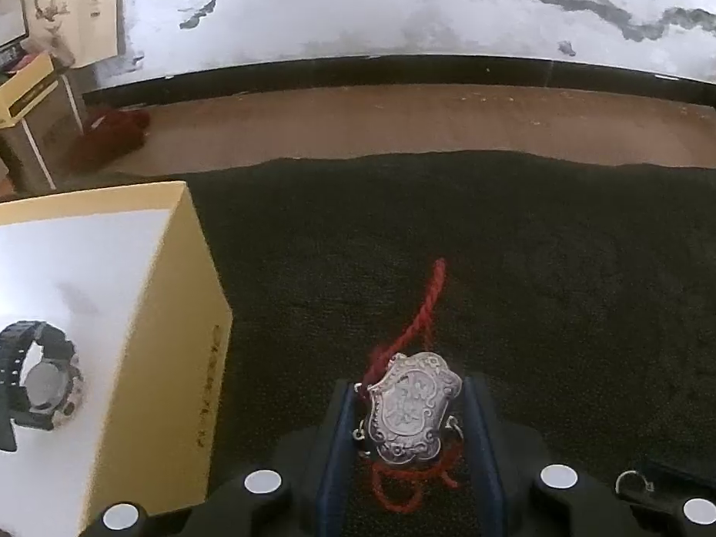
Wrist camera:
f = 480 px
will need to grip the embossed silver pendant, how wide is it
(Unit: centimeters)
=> 2.0 cm
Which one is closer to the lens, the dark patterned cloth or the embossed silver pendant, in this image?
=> The embossed silver pendant
